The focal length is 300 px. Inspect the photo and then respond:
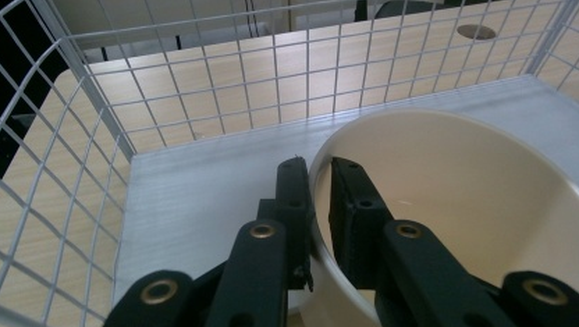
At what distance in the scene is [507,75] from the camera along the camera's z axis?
326 millimetres

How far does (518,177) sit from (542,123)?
6.69 inches

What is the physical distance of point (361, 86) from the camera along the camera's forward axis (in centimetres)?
32.6

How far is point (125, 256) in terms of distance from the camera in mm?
187

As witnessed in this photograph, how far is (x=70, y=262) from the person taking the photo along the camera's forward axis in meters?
0.20

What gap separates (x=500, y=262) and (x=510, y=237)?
14 mm

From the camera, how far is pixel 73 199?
15.9cm

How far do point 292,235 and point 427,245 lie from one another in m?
0.03

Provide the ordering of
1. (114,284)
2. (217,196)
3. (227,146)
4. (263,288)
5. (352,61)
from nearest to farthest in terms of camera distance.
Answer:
(263,288) < (114,284) < (217,196) < (227,146) < (352,61)

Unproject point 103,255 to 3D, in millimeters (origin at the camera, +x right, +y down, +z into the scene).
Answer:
(-128, 63, 206)

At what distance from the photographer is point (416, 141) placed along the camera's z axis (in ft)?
0.54

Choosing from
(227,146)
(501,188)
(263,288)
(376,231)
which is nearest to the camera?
(263,288)

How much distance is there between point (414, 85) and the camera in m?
0.32

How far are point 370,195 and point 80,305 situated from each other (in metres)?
0.15

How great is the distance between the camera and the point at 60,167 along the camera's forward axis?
0.868 feet

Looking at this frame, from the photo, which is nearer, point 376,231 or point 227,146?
point 376,231

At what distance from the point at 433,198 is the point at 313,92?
0.604 ft

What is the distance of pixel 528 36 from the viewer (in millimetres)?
390

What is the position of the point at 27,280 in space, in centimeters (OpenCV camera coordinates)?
(-17.1, 7.6, 19.5)

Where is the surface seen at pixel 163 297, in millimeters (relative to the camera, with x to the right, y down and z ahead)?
(-23, 24, 54)

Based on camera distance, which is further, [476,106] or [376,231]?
[476,106]

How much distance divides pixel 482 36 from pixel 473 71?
0.361ft
